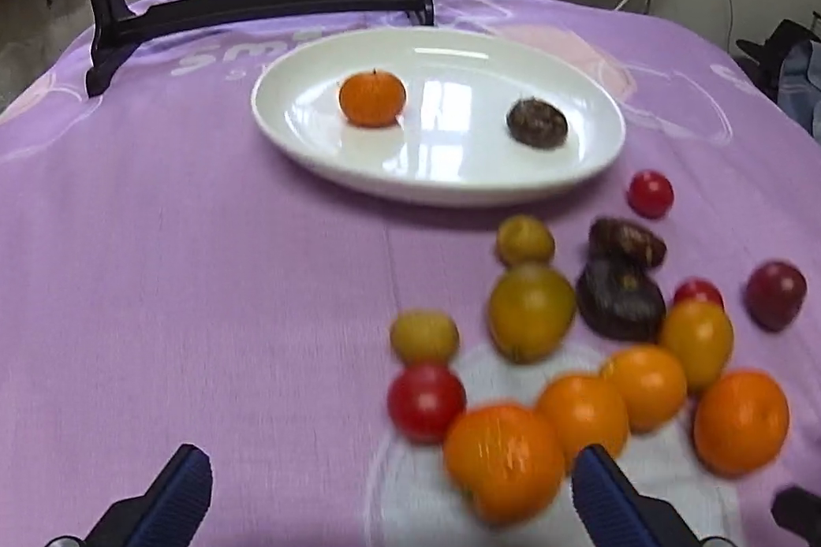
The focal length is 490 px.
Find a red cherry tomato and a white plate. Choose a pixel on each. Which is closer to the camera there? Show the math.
Red cherry tomato: at (426, 398), depth ≈ 16.9 cm
White plate: at (452, 152), depth ≈ 29.3 cm
Comparison: 16.9 < 29.3
Closer to the camera: red cherry tomato
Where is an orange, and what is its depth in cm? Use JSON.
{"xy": [500, 451], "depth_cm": 14.3}
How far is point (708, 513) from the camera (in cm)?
15.9
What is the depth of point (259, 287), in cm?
22.8
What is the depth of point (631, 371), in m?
0.17
